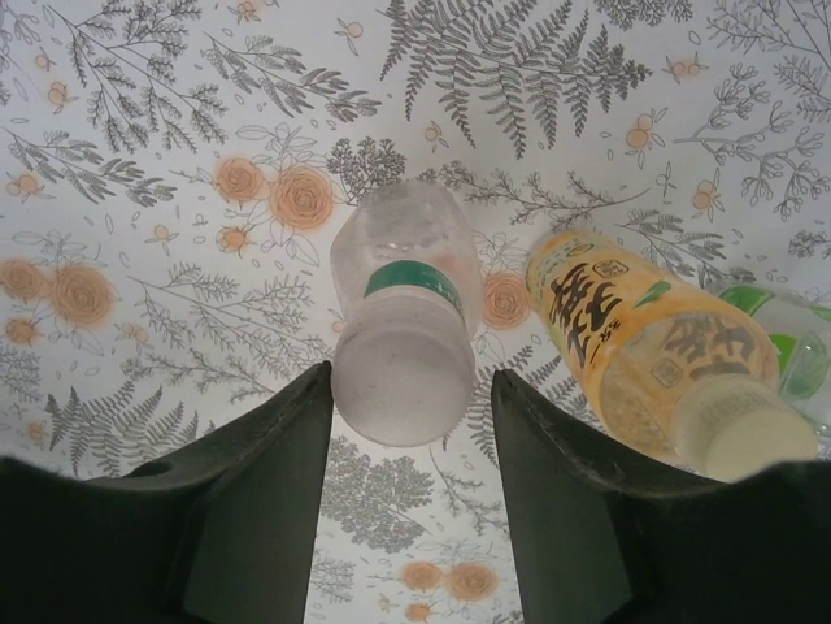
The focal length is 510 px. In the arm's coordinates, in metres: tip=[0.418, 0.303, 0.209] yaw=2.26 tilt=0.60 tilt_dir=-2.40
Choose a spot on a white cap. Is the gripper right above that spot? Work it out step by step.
White cap: pixel (404, 377)
Spot straight below the gripper: (412, 375)
Error right in the picture ≈ -0.001 m
Error up in the picture ≈ 0.005 m
Picture right, in the arm's axes = (cos(yaw), sin(yaw)) = (cos(2.26), sin(2.26)) = (-0.636, 0.772)
Picture up, in the arm's axes = (-sin(yaw), cos(yaw)) = (-0.772, -0.636)
Move = error right * picture right + error up * picture up = -0.001 * (-0.636, 0.772) + 0.005 * (-0.772, -0.636) = (-0.003, -0.004) m
Goal = tip + move = (0.418, 0.303) + (-0.003, -0.004) = (0.415, 0.299) m
Distance to move = sqrt((-0.003)^2 + (-0.004)^2) = 0.005 m
Lined up (within 0.02 m)? 0.005 < 0.02, so yes
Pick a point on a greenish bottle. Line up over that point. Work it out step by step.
Greenish bottle: pixel (792, 343)
Spot straight below the gripper: (412, 375)
Error right in the picture ≈ 0.183 m
Error up in the picture ≈ -0.024 m (as if seen from straight overhead; perspective puts the point's pixel above the landing spot)
Picture right, in the arm's axes = (cos(yaw), sin(yaw)) = (cos(2.26), sin(2.26)) = (-0.636, 0.772)
Picture up, in the arm's axes = (-sin(yaw), cos(yaw)) = (-0.772, -0.636)
Move = error right * picture right + error up * picture up = 0.183 * (-0.636, 0.772) + (-0.024) * (-0.772, -0.636) = (-0.098, 0.157) m
Goal = tip + move = (0.418, 0.303) + (-0.098, 0.157) = (0.320, 0.460) m
Distance to move = sqrt((-0.098)^2 + 0.157^2) = 0.185 m
Already lined up (within 0.02 m)? 0.185 >= 0.02, so no
